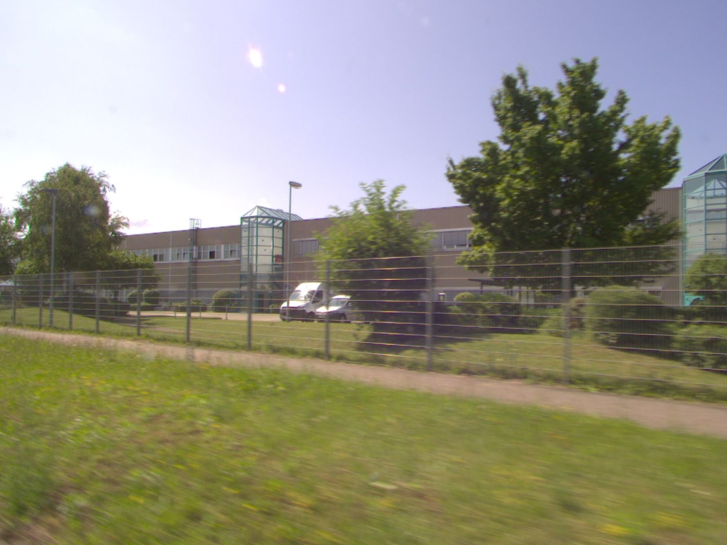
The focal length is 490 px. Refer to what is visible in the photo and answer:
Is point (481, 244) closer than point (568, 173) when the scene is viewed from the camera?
No

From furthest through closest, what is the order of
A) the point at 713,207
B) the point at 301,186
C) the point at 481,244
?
1. the point at 713,207
2. the point at 301,186
3. the point at 481,244

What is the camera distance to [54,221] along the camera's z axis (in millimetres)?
28513

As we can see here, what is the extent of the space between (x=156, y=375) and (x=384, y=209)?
640 centimetres

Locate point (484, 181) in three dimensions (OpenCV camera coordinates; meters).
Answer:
(3.87, -2.79, 15.38)

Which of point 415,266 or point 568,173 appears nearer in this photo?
point 415,266

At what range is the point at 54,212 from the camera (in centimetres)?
2907

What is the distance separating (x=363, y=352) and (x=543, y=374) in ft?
14.3

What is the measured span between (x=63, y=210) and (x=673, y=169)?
2954cm

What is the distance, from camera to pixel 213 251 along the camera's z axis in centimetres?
7041

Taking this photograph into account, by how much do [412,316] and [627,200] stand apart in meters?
9.16

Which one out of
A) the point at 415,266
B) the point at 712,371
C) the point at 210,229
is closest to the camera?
the point at 712,371

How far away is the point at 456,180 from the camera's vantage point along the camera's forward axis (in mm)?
16100

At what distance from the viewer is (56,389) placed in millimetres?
6776

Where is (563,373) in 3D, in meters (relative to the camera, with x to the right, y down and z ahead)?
(3.17, 1.54, 7.50)

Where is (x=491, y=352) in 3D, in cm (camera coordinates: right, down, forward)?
(254, 152, 947)

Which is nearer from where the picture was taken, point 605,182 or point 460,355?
point 460,355

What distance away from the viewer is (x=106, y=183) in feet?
103

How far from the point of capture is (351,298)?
12.1 m

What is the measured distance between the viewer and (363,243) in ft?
37.9

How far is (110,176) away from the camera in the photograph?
31.9m

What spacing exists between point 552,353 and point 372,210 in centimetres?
528

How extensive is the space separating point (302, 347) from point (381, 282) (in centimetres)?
273
